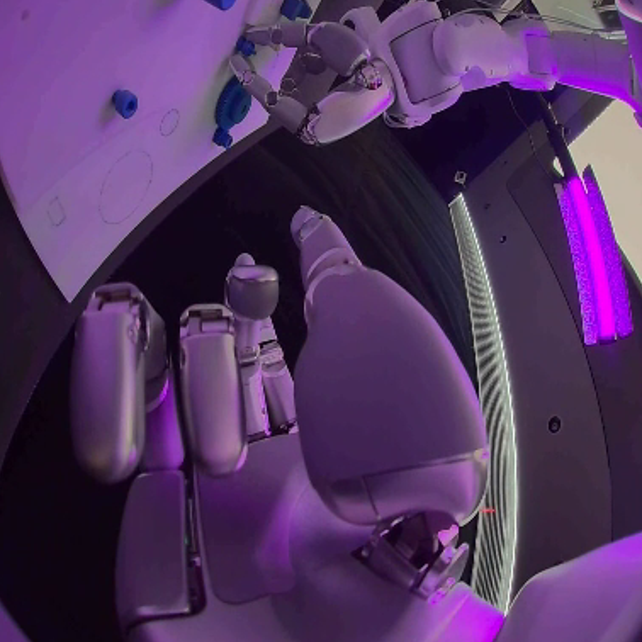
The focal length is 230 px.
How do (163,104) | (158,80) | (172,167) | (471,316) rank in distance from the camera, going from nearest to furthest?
(158,80) → (163,104) → (172,167) → (471,316)

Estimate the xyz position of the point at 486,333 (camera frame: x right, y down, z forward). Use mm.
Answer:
(1388, 108, 1635)

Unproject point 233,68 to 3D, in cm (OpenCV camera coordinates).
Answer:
(-8.6, -20.2, 16.2)

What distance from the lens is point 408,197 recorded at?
1.688 meters

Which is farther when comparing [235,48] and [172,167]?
[172,167]

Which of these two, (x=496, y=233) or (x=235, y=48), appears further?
(x=496, y=233)

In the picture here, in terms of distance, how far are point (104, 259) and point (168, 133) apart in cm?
12.3

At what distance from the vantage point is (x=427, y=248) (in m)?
1.588

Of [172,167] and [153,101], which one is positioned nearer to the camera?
[153,101]

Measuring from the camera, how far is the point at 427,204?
203.2 centimetres

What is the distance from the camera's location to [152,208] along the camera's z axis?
0.662 ft

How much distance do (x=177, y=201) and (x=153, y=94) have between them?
15.6 centimetres

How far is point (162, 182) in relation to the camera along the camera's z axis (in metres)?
0.194

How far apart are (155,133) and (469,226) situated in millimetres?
3119

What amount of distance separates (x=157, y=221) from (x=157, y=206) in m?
0.030

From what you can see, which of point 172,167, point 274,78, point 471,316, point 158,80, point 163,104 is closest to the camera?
point 158,80

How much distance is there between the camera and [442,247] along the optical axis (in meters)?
1.893

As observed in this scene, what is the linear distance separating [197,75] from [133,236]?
158 millimetres

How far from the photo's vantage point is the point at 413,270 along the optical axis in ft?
4.240

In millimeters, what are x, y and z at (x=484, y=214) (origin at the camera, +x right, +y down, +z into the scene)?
(1977, -972, 2209)

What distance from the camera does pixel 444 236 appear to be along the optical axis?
81.19 inches

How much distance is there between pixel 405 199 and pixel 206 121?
5.669 ft

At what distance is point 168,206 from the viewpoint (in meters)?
0.239
